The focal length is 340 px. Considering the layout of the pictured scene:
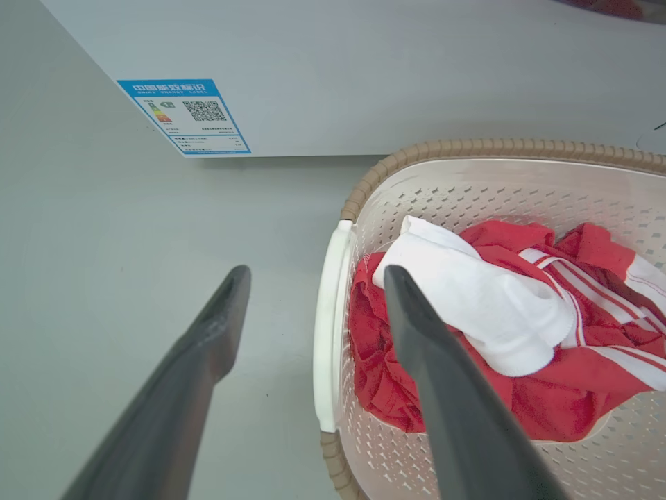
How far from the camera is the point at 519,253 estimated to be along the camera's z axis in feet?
0.943

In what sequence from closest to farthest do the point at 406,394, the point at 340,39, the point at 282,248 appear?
the point at 340,39 → the point at 406,394 → the point at 282,248

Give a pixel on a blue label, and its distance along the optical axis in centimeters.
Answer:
(184, 115), 27.2 centimeters

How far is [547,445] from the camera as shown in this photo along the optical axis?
0.884 feet

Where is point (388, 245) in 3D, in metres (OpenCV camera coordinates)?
(0.047, -0.004, 0.293)

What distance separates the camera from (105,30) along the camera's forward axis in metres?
0.190

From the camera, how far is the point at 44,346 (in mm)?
334

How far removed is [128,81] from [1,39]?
0.419m

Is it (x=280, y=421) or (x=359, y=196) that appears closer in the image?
(x=359, y=196)

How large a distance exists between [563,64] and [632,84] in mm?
66

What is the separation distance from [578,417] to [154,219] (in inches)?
17.14

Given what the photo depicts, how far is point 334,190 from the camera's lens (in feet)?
1.252

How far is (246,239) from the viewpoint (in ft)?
1.210

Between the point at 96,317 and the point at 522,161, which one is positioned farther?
the point at 96,317

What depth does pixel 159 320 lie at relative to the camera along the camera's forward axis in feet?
1.130

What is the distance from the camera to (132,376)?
0.328m

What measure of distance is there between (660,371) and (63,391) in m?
0.519

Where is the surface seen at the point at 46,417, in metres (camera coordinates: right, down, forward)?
(-0.294, 0.173, 0.314)
